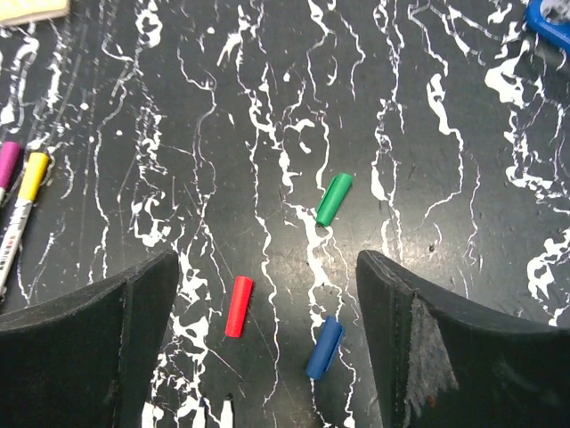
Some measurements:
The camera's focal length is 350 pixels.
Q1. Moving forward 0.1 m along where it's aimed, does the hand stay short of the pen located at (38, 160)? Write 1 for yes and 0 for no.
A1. 1

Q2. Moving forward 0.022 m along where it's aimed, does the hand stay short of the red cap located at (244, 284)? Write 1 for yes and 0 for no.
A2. 1

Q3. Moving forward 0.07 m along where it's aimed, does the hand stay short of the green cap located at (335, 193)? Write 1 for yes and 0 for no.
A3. 1

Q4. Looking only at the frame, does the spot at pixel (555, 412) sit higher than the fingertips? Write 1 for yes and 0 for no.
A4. 0

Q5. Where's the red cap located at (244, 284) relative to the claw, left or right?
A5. left

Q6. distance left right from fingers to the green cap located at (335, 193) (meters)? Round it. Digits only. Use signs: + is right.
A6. 0.05

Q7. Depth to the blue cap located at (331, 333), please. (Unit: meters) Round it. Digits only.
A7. 0.24

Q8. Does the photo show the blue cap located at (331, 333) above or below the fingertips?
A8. below

